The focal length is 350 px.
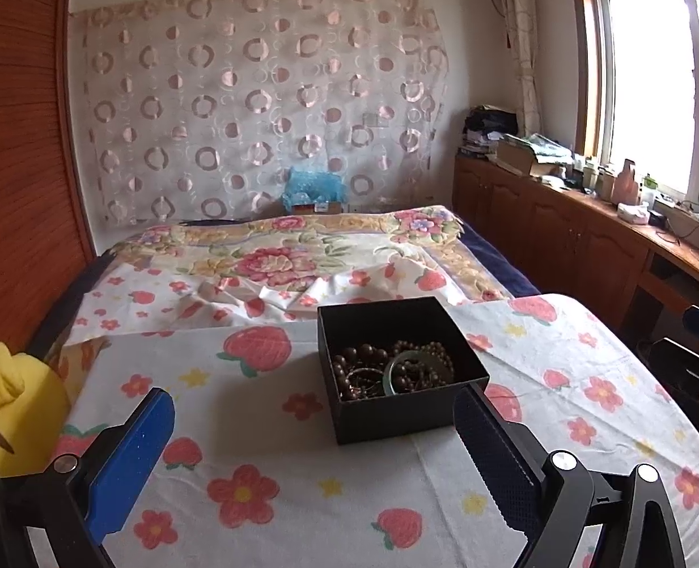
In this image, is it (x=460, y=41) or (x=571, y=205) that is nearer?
(x=571, y=205)

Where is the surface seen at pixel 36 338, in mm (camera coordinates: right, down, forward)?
(-815, 142, 632)

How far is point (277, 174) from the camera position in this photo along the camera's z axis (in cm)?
203.6

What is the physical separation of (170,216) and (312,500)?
213.7 cm

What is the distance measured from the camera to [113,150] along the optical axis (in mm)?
1648

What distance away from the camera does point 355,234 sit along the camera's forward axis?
1.382 metres

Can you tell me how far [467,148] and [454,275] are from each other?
1415mm

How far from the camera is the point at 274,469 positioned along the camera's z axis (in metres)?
0.243

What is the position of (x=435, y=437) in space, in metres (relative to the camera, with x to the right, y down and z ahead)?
(0.077, 0.132, 0.277)

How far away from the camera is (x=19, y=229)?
62.2cm

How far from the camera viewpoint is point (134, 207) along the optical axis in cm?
185.8

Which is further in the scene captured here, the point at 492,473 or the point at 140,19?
the point at 140,19

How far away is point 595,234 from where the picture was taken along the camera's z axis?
1217 mm

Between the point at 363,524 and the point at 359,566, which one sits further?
the point at 363,524

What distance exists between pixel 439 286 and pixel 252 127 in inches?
61.86

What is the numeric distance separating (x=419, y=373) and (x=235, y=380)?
0.593 feet

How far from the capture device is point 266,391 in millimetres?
317
